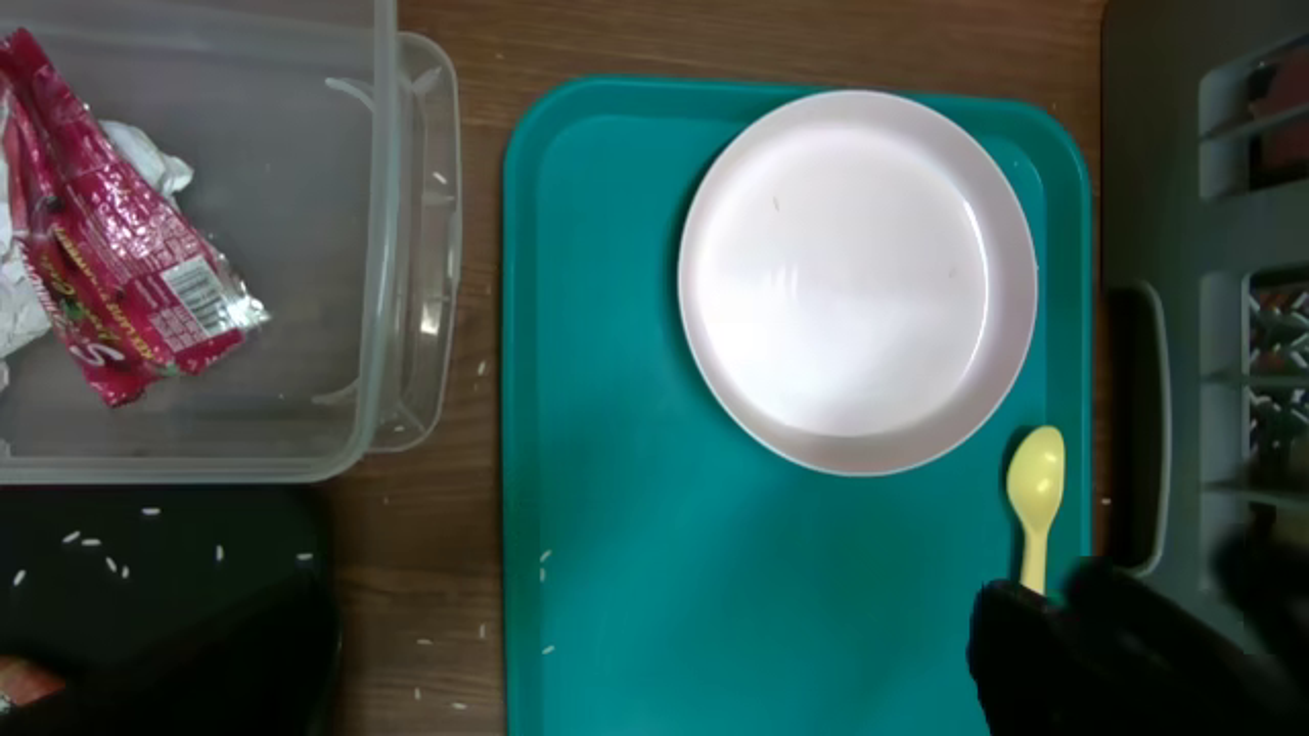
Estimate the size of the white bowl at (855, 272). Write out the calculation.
True size ≈ 18.8 cm
Edges: (858, 93), (858, 475)
Size in pixels = 475 - 93 = 382 px
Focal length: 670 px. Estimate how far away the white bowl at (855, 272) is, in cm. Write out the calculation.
Distance from the camera = focal length * true size / size in pixels = 670 * 18.8 / 382 = 33.0 cm
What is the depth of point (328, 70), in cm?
29.9
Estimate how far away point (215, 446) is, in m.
0.295
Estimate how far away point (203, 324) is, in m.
0.277
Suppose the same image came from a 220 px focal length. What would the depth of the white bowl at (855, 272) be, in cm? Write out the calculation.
Distance from the camera = focal length * true size / size in pixels = 220 * 18.8 / 382 = 10.8 cm
